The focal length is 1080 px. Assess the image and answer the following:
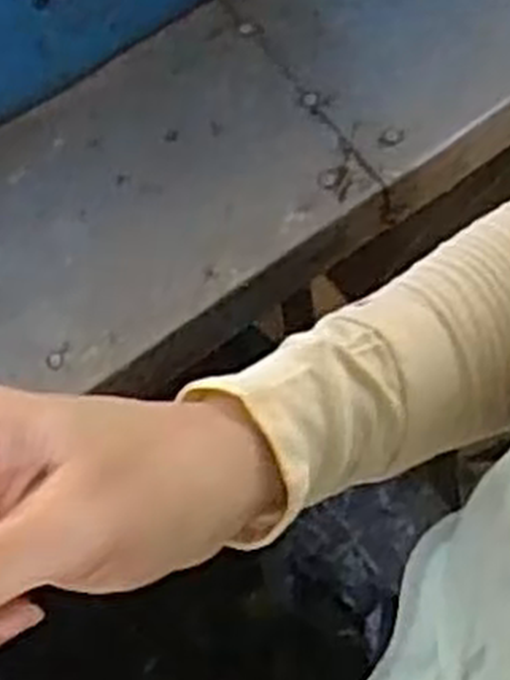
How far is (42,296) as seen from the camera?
2.346 ft

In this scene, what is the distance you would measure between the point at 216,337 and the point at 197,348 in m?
0.014

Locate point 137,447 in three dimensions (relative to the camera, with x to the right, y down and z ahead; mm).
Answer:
(-31, 28, 302)

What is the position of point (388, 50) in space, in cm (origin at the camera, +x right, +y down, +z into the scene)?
(9.3, -20.3, 73.6)

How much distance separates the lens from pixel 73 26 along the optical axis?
0.719 m

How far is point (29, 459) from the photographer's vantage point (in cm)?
29.5

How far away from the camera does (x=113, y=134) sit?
73.7 centimetres

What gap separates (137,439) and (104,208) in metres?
0.443

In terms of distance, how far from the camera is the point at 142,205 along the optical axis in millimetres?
724

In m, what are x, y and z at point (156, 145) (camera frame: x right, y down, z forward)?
(-0.067, -0.132, 0.733)

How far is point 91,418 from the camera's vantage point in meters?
0.304

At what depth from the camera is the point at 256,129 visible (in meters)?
0.728

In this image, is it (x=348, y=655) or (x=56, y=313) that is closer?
(x=56, y=313)

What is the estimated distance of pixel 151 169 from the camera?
0.731 metres

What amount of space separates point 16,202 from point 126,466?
1.561 ft

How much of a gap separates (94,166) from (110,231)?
0.157 feet

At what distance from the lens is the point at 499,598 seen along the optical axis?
0.314 m

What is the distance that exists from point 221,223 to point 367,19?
0.186 meters

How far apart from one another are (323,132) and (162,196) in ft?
0.378
